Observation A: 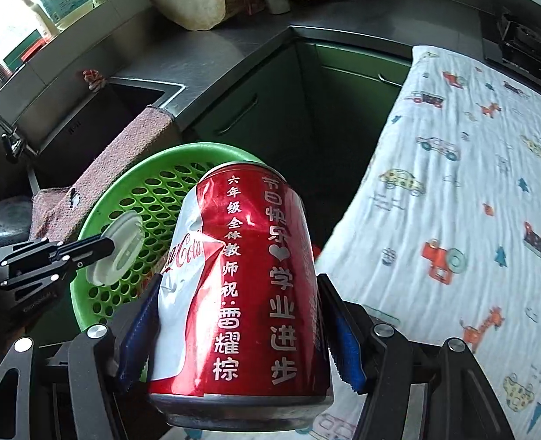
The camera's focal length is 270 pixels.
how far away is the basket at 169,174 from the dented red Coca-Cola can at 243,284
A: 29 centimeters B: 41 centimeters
A
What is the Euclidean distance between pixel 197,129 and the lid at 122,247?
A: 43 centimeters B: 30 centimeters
B
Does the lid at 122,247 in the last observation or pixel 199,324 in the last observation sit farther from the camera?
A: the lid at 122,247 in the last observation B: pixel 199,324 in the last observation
A
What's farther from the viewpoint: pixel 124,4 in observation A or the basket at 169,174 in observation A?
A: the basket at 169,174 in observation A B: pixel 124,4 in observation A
B
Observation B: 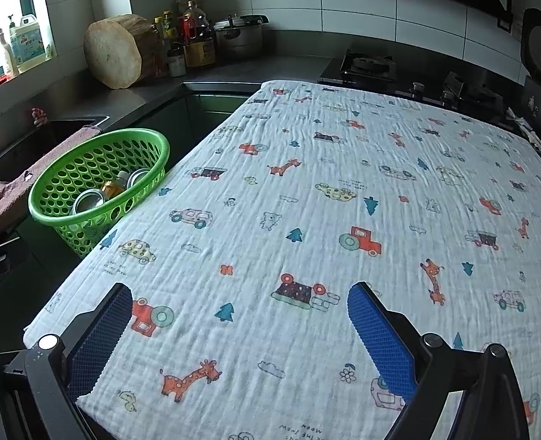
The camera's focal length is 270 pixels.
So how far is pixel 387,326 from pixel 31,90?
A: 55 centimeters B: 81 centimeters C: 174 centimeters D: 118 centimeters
D
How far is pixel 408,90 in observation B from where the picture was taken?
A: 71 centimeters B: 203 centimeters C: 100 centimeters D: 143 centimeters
A
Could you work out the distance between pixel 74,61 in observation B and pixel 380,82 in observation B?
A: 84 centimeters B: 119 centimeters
B
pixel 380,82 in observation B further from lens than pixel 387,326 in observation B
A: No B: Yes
B
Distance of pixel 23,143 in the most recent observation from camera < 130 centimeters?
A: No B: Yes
B
